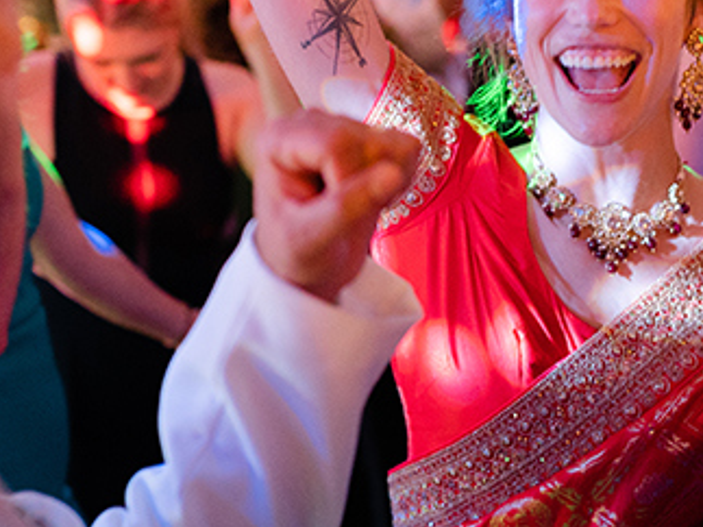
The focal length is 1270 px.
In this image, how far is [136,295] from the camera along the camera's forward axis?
1.94 metres

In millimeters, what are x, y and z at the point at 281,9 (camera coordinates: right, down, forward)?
(-65, -246, 1285)

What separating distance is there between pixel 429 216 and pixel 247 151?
4.35 feet

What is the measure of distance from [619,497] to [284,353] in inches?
25.3

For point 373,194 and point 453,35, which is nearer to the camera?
point 373,194

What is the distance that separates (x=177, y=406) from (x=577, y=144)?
756mm

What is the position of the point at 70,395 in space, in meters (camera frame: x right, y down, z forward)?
(-0.51, 0.25, 2.45)

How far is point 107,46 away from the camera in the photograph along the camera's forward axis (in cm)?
254

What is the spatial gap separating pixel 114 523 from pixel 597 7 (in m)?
0.77

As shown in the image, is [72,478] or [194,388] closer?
[194,388]

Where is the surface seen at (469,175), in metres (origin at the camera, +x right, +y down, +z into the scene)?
(0.12, -0.09, 1.34)

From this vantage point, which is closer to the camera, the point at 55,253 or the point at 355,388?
the point at 355,388

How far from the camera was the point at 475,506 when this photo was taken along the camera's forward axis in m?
1.24

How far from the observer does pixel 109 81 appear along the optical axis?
8.41 ft

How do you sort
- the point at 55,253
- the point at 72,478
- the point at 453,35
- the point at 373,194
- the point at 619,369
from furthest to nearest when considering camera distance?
the point at 453,35
the point at 72,478
the point at 55,253
the point at 619,369
the point at 373,194

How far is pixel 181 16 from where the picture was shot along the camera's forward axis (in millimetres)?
2630

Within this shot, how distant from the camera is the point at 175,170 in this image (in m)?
2.56

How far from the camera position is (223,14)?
3562 millimetres

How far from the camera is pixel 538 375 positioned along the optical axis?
1266 millimetres

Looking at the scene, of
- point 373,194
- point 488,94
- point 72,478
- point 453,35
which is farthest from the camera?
point 453,35

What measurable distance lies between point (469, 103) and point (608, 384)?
0.49 meters

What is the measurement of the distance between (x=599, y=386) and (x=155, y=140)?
1511mm

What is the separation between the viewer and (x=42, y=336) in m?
1.51
